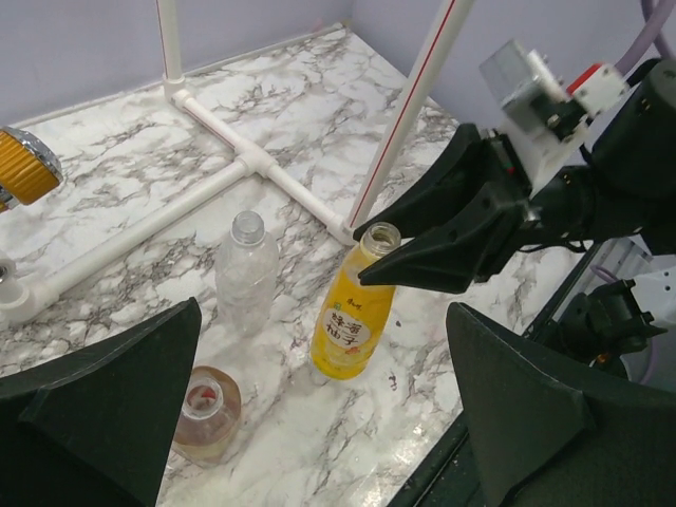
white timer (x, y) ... Not in this picture.
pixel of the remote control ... Remote control not found.
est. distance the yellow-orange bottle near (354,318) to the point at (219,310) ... 19.6 cm.
